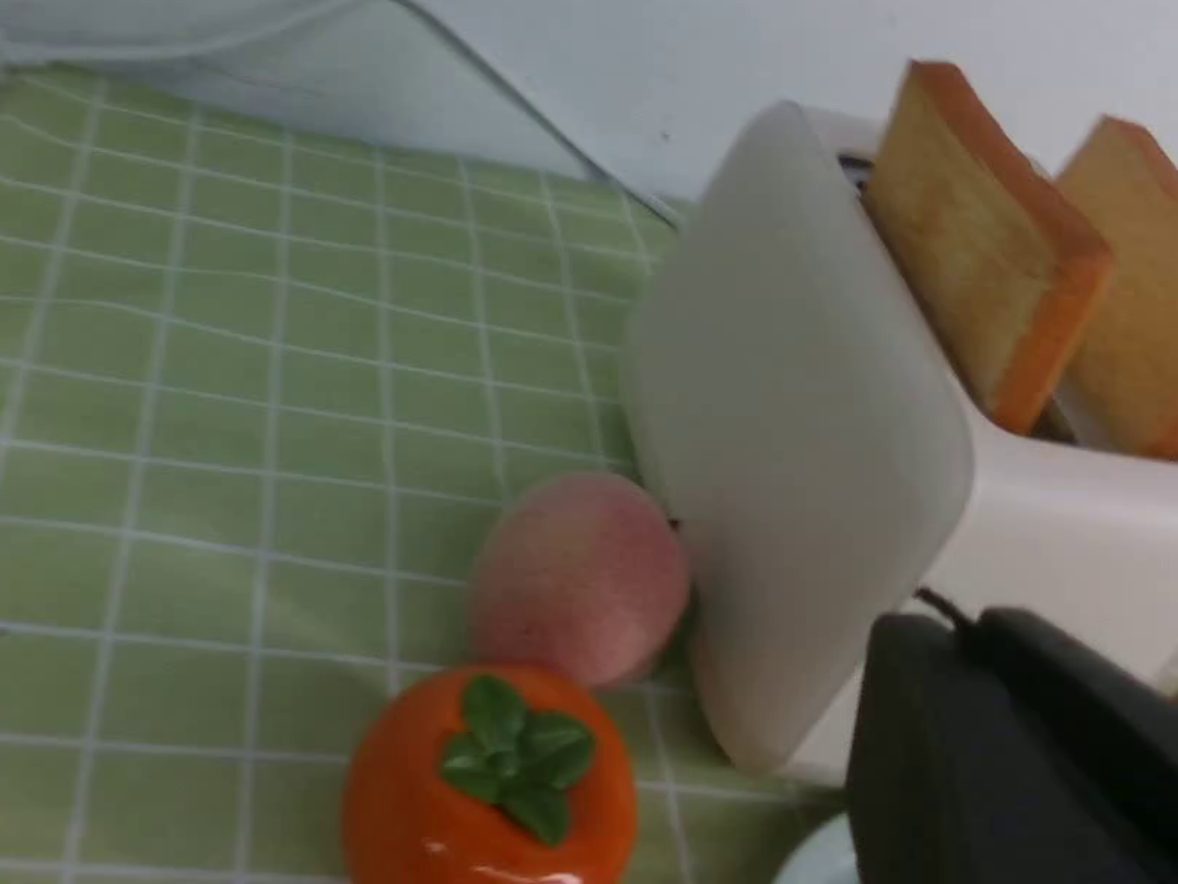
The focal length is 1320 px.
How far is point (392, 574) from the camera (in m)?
0.493
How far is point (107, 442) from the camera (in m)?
0.502
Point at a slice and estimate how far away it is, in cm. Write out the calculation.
Position in the image: (1000, 252)
Edge pixels: (915, 294), (1046, 182)
Apparent span = sqrt((1046 - 915)^2 + (294 - 182)^2) = 172 px
Physical span ≈ 5.6 cm
Depth = focal length * physical span / apparent span = 1320 * 5.6 / 172 = 43.0 cm
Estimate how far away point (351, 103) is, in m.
0.719
